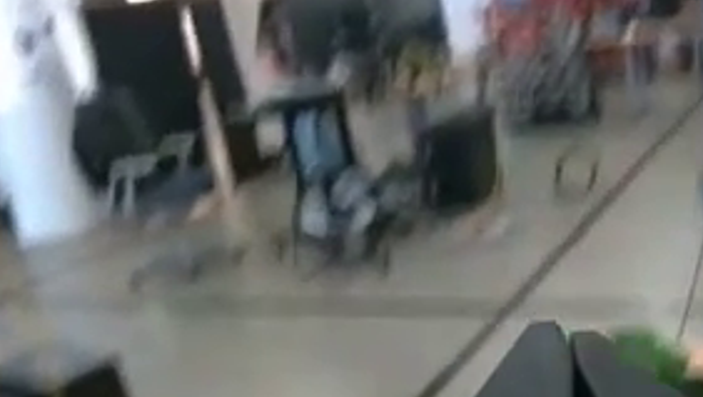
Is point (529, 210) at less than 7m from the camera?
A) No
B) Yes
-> B
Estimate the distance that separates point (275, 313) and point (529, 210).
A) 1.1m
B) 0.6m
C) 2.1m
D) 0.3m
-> A
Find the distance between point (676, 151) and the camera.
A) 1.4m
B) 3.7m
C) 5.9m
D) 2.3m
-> B
